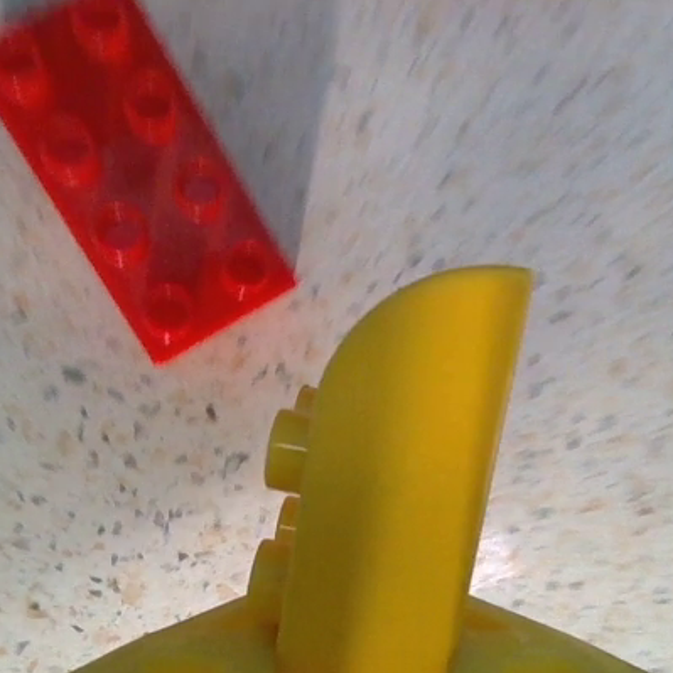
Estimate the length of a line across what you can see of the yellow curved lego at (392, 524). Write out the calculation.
Physical span ≈ 1.9 cm
Opposite edges: (297, 505), (475, 541)
Apparent span = sqrt((475 - 297)^2 + (541 - 505)^2) = 182 px
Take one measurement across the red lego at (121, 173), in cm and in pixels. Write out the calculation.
Physical span ≈ 3.0 cm
Opposite edges: (60, 210), (206, 123)
Apparent span = sqrt((206 - 60)^2 + (210 - 123)^2) = 170 px
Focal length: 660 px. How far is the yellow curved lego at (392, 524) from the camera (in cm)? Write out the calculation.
Distance from the camera = focal length * physical span / apparent span = 660 * 1.9 / 182 = 6.9 cm
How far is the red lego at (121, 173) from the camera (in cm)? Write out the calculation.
Distance from the camera = focal length * physical span / apparent span = 660 * 3.0 / 170 = 11.6 cm
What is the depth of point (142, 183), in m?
0.115
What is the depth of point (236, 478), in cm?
14.5
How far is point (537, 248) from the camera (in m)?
0.151
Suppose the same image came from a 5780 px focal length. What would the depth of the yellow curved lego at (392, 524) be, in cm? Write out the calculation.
Distance from the camera = focal length * physical span / apparent span = 5780 * 1.9 / 182 = 60.3 cm
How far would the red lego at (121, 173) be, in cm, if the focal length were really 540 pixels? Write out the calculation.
Distance from the camera = focal length * physical span / apparent span = 540 * 3.0 / 170 = 9.5 cm
